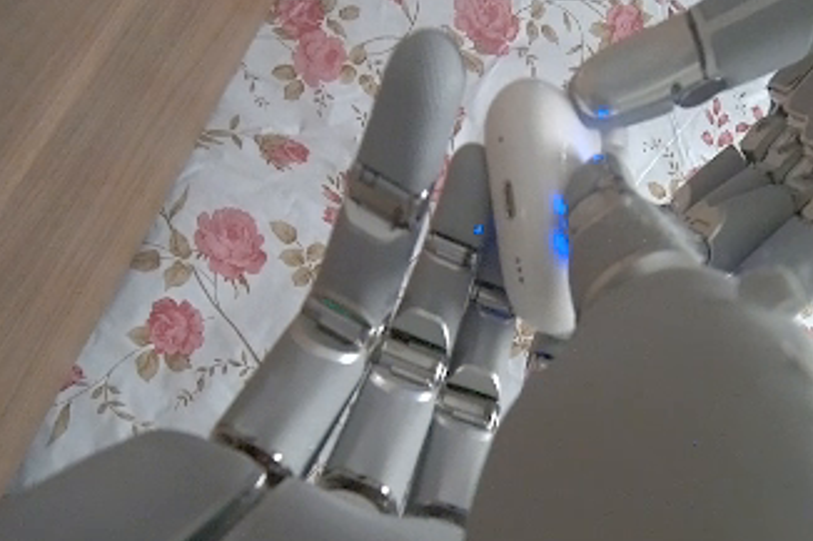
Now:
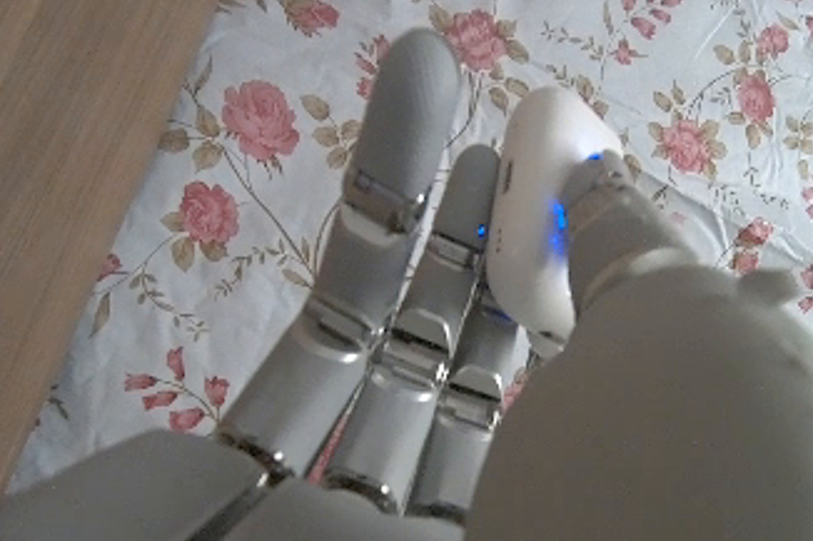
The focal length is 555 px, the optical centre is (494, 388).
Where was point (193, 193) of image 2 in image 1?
[161, 308]
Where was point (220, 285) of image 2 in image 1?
[182, 395]
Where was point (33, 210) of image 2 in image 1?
[4, 336]
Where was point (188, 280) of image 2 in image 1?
[149, 390]
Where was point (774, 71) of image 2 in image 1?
hidden
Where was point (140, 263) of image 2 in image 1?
[104, 374]
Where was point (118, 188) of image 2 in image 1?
[88, 307]
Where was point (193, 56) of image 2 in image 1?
[170, 186]
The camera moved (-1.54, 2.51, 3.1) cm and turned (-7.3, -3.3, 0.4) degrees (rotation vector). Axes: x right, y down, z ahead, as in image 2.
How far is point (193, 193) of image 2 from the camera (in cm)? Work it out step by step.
Same point in image 1: (161, 308)
Lens distortion: small, but non-square pixels can throw off triangulation
Estimated depth: about 46.7 cm
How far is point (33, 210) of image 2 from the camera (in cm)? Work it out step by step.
Same point in image 1: (4, 336)
Lens distortion: small, but non-square pixels can throw off triangulation
Estimated depth: about 33.7 cm
